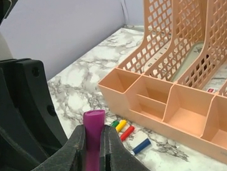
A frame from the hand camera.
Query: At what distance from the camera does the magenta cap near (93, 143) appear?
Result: About 0.139m
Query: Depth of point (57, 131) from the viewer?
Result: About 0.183m
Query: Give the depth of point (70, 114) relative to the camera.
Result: About 0.640m
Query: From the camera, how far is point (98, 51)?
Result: About 0.862m
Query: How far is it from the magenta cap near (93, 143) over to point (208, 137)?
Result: About 0.346m
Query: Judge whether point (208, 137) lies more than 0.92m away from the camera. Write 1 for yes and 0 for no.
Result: 0
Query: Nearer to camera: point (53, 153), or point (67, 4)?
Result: Point (53, 153)
